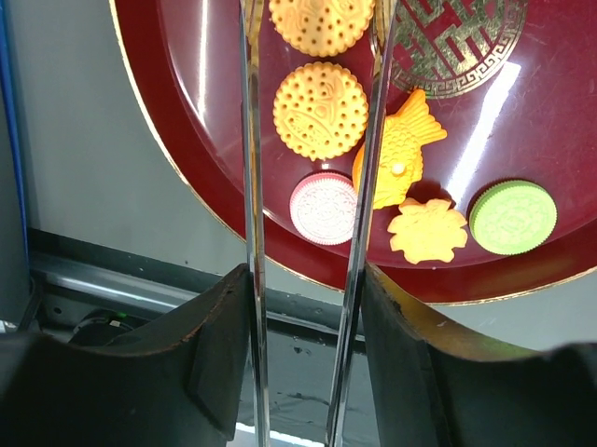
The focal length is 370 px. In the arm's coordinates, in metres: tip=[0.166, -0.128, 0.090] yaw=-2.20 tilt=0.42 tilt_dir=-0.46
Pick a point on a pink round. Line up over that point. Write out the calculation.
Pink round: at (324, 207)
Spot straight below the gripper: (316, 203)
Offset right in the image ≈ 0.004 m
Offset up in the image ≈ -0.002 m
Image right, in the arm's axes = (cos(yaw), sin(yaw)) = (cos(-2.20), sin(-2.20)) = (-0.589, -0.808)
Image up, in the arm's axes = (-sin(yaw), cos(yaw)) = (0.808, -0.589)
Move = offset right · image right + offset up · image up = 0.004 · (-0.589, -0.808) + (-0.002) · (0.808, -0.589) = (-0.004, -0.002) m
Target = tip + move = (0.166, -0.128) + (-0.004, -0.002) = (0.162, -0.130) m
Distance to move = √((-0.004)² + (-0.002)²) = 0.004 m
Already lined up (within 0.02 m)? 0.004 < 0.02, so yes
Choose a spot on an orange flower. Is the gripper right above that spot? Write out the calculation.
Orange flower: at (427, 230)
Spot straight below the gripper: (316, 203)
Offset right in the image ≈ 0.063 m
Offset up in the image ≈ -0.011 m
Image right, in the arm's axes = (cos(yaw), sin(yaw)) = (cos(-2.20), sin(-2.20)) = (-0.589, -0.808)
Image up, in the arm's axes = (-sin(yaw), cos(yaw)) = (0.808, -0.589)
Move = offset right · image right + offset up · image up = 0.063 · (-0.589, -0.808) + (-0.011) · (0.808, -0.589) = (-0.046, -0.044) m
Target = tip + move = (0.166, -0.128) + (-0.046, -0.044) = (0.120, -0.172) m
Distance to move = √((-0.046)² + (-0.044)²) = 0.064 m
Lined up (within 0.02 m)? 0.064 ≥ 0.02, so no
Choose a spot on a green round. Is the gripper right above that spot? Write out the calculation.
Green round: at (513, 217)
Spot straight below the gripper: (316, 203)
Offset right in the image ≈ 0.110 m
Offset up in the image ≈ -0.004 m
Image right, in the arm's axes = (cos(yaw), sin(yaw)) = (cos(-2.20), sin(-2.20)) = (-0.589, -0.808)
Image up, in the arm's axes = (-sin(yaw), cos(yaw)) = (0.808, -0.589)
Move = offset right · image right + offset up · image up = 0.110 · (-0.589, -0.808) + (-0.004) · (0.808, -0.589) = (-0.068, -0.087) m
Target = tip + move = (0.166, -0.128) + (-0.068, -0.087) = (0.098, -0.215) m
Distance to move = √((-0.068)² + (-0.087)²) = 0.110 m
Lined up (within 0.02 m)? 0.110 ≥ 0.02, so no
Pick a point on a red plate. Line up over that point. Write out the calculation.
Red plate: at (187, 140)
Spot straight below the gripper: (316, 203)
Offset right in the image ≈ -0.071 m
Offset up in the image ≈ 0.038 m
Image right, in the arm's axes = (cos(yaw), sin(yaw)) = (cos(-2.20), sin(-2.20)) = (-0.589, -0.808)
Image up, in the arm's axes = (-sin(yaw), cos(yaw)) = (0.808, -0.589)
Move = offset right · image right + offset up · image up = -0.071 · (-0.589, -0.808) + 0.038 · (0.808, -0.589) = (0.073, 0.035) m
Target = tip + move = (0.166, -0.128) + (0.073, 0.035) = (0.239, -0.093) m
Distance to move = √(0.073² + 0.035²) = 0.081 m
Already lined up (within 0.02 m)? 0.081 ≥ 0.02, so no
